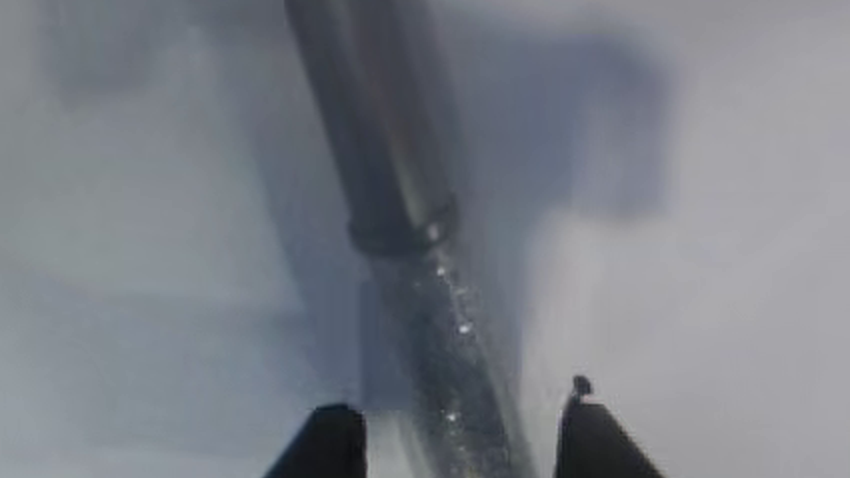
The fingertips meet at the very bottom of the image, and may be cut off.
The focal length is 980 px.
[INFO] the colored glue at x=445, y=371 depth estimate: 12.8 centimetres
[INFO] in-plane offset from the gripper's centerline to the colored glue at x=445, y=371: Left: 0.2 centimetres and up: 0.8 centimetres
